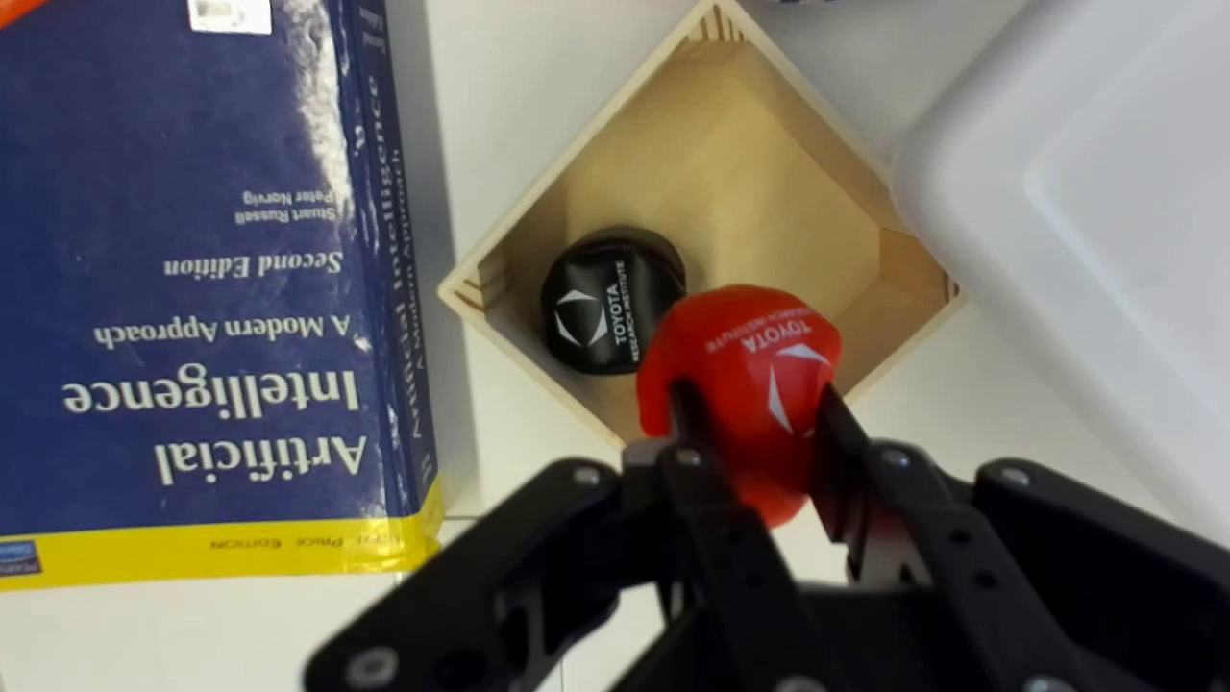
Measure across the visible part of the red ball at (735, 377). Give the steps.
True span ≈ 4.5 cm
Opposite edges: (661, 321), (813, 435)
Apparent span = √((813 - 661)² + (435 - 321)²) = 190 px
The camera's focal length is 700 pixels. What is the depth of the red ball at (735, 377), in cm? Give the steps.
Distance = focal length × true span / apparent span = 700 × 4.5 / 190 = 16.6 cm
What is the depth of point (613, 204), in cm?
28.3
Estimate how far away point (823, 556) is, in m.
0.320
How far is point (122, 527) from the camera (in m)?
0.269
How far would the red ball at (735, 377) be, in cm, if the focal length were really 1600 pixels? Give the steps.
Distance = focal length × true span / apparent span = 1600 × 4.5 / 190 = 37.9 cm
